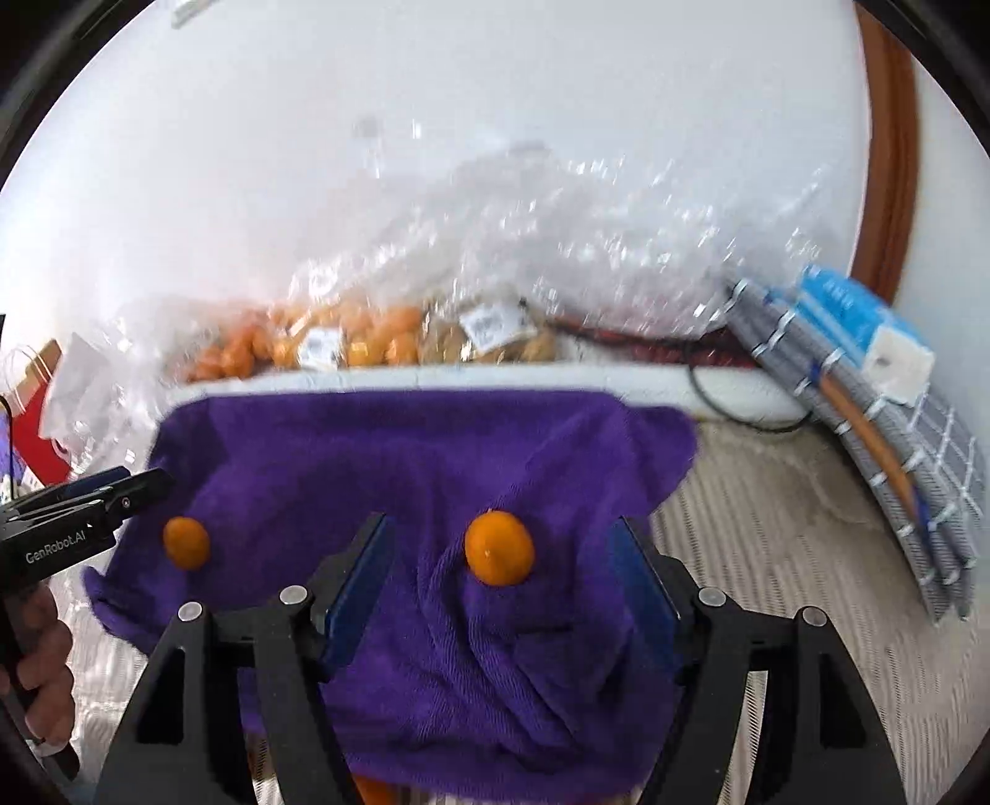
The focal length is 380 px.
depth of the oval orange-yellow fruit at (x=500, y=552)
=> 16.1 cm
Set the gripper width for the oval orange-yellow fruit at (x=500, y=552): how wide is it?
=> 3.1 cm
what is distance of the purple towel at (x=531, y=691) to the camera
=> 13.0 cm
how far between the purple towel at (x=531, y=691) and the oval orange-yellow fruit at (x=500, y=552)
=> 6.5 cm
